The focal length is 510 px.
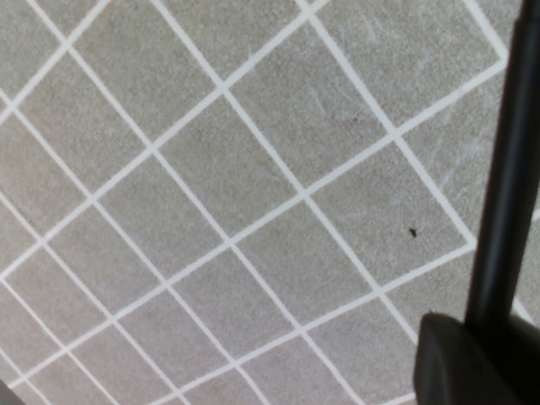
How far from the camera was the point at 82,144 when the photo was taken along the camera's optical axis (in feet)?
0.740

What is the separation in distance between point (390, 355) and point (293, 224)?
0.232 feet

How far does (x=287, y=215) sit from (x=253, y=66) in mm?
60

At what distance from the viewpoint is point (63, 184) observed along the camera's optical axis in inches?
9.25

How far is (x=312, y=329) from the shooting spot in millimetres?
226

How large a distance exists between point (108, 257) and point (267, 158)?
0.310ft

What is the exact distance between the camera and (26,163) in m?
0.236

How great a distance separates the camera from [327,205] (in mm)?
204

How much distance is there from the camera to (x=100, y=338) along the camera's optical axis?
10.20 inches

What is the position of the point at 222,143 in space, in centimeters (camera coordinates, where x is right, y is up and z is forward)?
(-1.9, 2.4, 20.9)

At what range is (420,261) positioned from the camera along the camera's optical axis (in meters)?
0.202

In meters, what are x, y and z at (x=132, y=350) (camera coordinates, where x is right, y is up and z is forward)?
(-0.068, -0.074, 0.256)

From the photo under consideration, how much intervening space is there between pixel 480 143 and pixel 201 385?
0.169m

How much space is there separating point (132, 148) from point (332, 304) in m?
0.108

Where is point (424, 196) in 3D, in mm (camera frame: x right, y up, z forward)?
(58, 2, 193)

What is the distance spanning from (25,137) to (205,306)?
11.0 centimetres

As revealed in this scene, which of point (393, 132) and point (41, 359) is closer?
point (393, 132)

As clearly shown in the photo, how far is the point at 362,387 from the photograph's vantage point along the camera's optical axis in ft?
0.749

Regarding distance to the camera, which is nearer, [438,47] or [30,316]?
[438,47]

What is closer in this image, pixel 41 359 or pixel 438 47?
pixel 438 47

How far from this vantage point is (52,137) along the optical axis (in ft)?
0.749
